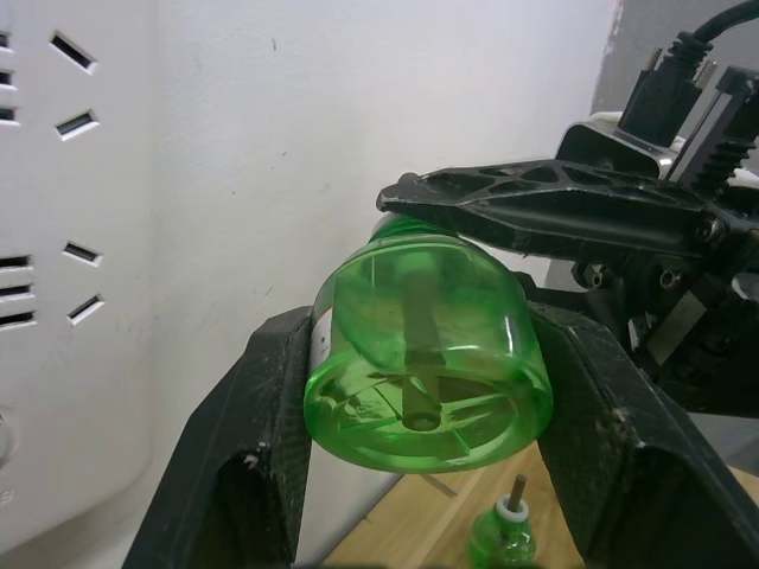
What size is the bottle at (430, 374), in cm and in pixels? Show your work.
Real span ≈ 4.5 cm
Edges: (421, 471), (445, 231)
Span in the image = √((445 - 421)² + (471 - 231)²) = 241 px
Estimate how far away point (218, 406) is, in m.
0.067
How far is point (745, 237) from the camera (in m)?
0.097
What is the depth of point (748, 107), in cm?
10.2
